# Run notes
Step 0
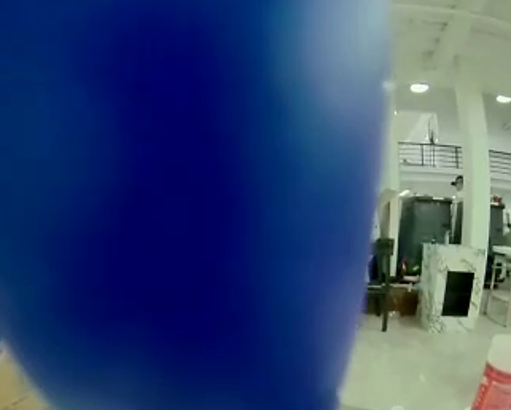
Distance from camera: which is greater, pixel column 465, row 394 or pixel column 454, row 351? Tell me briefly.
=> Probably pixel column 454, row 351.
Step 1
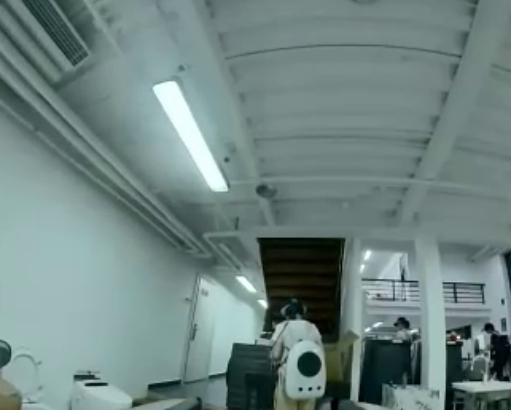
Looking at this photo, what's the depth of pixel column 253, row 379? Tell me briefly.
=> Estimated at 1.83 meters.
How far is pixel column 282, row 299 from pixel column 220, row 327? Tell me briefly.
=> Estimated: 2.03 meters.
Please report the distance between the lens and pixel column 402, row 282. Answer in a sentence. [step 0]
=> I'd estimate 2.34 meters.
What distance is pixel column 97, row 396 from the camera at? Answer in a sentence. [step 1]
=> Its depth is about 1.48 meters.
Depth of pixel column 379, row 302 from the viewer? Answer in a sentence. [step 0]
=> I'd estimate 2.27 meters.
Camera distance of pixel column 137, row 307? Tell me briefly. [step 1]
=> 2.80 meters or so.
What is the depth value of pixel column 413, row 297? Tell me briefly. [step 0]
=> Approximately 2.15 meters.
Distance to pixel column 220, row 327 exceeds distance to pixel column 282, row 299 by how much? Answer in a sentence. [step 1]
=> I'd say 0.98 meters.
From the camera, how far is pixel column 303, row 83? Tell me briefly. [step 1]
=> About 1.83 meters from the camera.
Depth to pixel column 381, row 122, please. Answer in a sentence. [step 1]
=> The depth is 1.97 meters.
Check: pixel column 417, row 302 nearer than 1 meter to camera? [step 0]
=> no
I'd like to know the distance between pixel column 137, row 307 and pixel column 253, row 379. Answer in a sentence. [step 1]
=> It comes to 1.87 meters.
